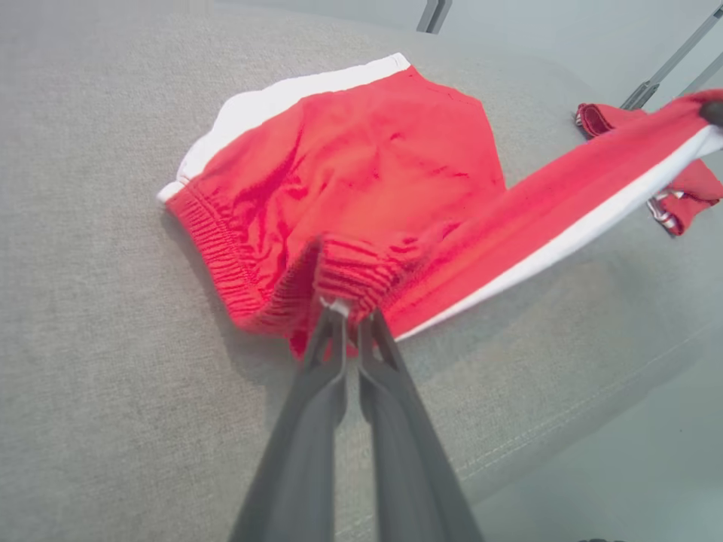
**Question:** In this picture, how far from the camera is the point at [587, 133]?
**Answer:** approximately 44.5 centimeters

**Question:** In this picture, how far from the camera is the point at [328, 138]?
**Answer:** approximately 25.7 centimeters

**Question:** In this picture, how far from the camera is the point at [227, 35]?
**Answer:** approximately 33.0 centimeters

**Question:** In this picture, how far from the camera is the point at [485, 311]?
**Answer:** approximately 25.3 centimeters

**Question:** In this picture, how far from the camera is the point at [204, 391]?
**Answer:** approximately 17.1 centimeters

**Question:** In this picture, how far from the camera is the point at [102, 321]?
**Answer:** approximately 16.9 centimeters

